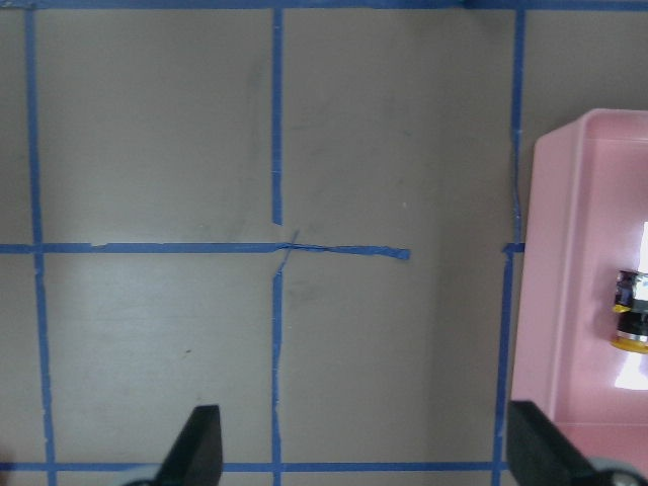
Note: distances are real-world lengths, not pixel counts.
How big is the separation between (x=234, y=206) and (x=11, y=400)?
1.032 ft

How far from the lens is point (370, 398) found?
1.613 ft

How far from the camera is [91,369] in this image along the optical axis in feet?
1.599

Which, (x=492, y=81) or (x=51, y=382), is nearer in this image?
(x=492, y=81)

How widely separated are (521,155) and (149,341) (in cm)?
42.1

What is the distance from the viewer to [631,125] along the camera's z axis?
41.4 centimetres

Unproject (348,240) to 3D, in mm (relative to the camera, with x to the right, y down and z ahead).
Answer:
(24, -4, 474)

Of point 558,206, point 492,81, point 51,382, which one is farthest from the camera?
point 51,382

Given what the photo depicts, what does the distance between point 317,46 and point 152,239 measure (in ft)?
0.822

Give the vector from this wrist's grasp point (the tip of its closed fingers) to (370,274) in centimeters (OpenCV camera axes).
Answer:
(3.3, -2.7, 31.7)

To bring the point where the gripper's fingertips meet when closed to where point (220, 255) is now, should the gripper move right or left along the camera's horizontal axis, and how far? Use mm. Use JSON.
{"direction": "left", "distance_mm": 118}

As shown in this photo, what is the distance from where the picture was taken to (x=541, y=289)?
0.429m

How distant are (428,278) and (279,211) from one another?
0.166 metres

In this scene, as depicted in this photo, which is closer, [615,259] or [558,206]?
[558,206]

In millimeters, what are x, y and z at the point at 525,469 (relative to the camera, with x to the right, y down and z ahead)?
(56, 63, 132)

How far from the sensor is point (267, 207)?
47.0 cm

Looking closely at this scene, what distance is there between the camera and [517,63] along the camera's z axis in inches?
17.91

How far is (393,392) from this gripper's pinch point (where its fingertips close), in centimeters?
34.9

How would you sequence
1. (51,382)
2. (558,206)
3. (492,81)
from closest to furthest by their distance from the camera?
(558,206)
(492,81)
(51,382)

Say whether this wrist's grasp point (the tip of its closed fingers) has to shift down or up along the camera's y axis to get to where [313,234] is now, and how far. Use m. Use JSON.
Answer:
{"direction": "up", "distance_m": 0.068}

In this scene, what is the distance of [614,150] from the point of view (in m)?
0.463

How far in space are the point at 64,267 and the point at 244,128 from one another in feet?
0.761

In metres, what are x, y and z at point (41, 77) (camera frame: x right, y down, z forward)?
(-0.277, -0.163, 0.456)

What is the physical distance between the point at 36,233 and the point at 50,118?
11.5 centimetres

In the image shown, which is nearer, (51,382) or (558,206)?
(558,206)

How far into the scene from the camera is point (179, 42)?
0.452 m

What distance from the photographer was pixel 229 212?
1.542 feet
